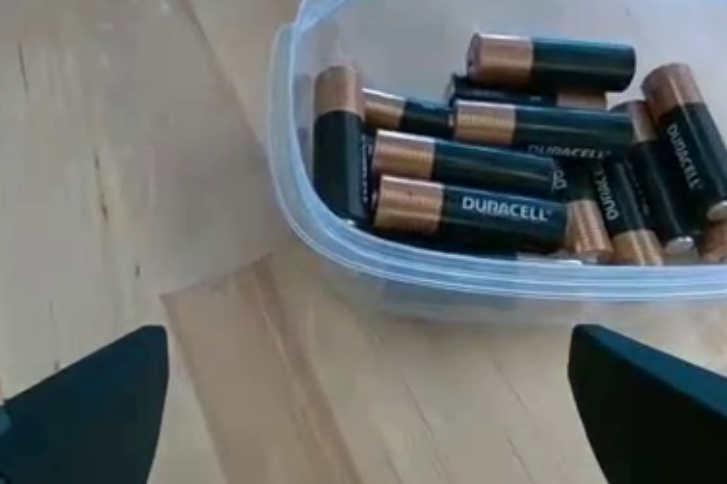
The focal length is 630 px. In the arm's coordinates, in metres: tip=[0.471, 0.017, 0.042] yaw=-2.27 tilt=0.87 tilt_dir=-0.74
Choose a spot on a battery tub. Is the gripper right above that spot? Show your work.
Battery tub: at (577, 130)
Going straight down, the gripper lands at: (351, 433)
Gap right in the image ≈ 0.063 m
Gap up in the image ≈ 0.078 m
Image right, in the arm's axes = (cos(yaw), sin(yaw)) = (cos(-2.27), sin(-2.27)) = (-0.644, -0.765)
Image up, in the arm's axes = (-sin(yaw), cos(yaw)) = (0.765, -0.644)
Move = gap right × image right + gap up × image up = 0.063 × (-0.644, -0.765) + 0.078 × (0.765, -0.644) = (0.019, -0.098) m
Goal = tip + move = (0.471, 0.017) + (0.019, -0.098) = (0.490, -0.081) m
Length of the move = √(0.019² + (-0.098)²) = 0.100 m
Lined up (within 0.02 m)? 0.100 ≥ 0.02, so no
